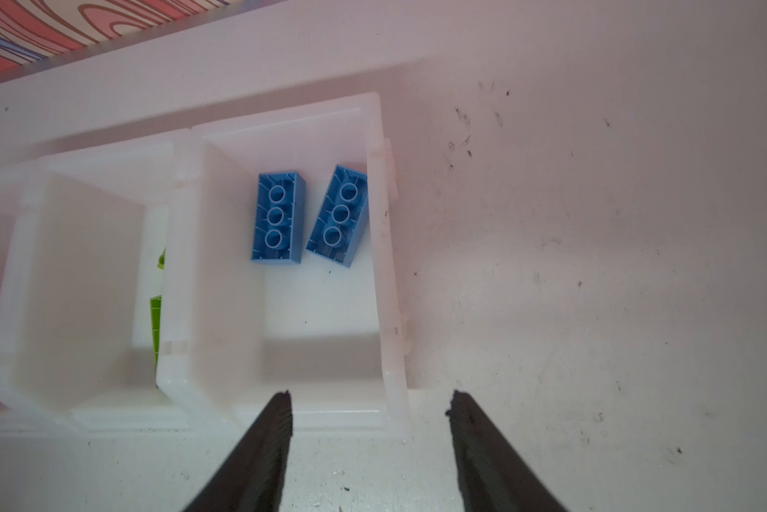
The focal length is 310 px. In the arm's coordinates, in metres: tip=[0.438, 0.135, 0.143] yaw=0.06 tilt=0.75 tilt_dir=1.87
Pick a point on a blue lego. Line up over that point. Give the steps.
Blue lego: at (278, 210)
Spot straight below the gripper: (387, 378)
Offset right in the image ≈ -0.086 m
Offset up in the image ≈ 0.098 m
Image right, in the arm's axes = (cos(yaw), sin(yaw)) = (cos(0.06), sin(0.06)) = (0.998, 0.060)
Image up, in the arm's axes = (-sin(yaw), cos(yaw)) = (-0.060, 0.998)
Move = offset right × image right + offset up × image up = -0.086 × (0.998, 0.060) + 0.098 × (-0.060, 0.998) = (-0.092, 0.093) m
Target = tip + move = (0.438, 0.135) + (-0.092, 0.093) = (0.346, 0.228) m
Length of the move = √((-0.092)² + 0.093²) = 0.131 m
Already lined up (within 0.02 m)? 0.131 ≥ 0.02, so no
